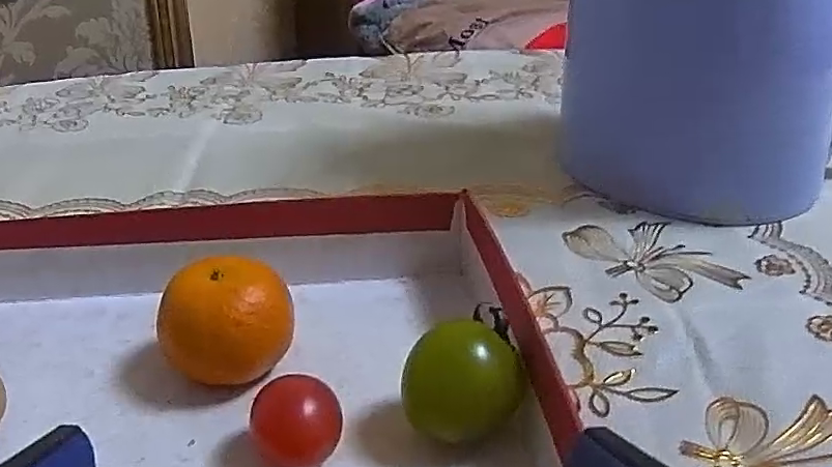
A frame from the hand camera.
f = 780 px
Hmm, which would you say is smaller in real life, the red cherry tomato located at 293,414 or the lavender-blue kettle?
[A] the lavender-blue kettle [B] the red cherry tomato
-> B
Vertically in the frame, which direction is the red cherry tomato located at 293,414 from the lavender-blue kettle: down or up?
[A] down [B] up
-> A
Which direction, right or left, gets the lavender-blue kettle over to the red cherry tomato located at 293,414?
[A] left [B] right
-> A
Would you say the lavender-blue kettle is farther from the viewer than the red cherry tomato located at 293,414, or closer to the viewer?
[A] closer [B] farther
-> B
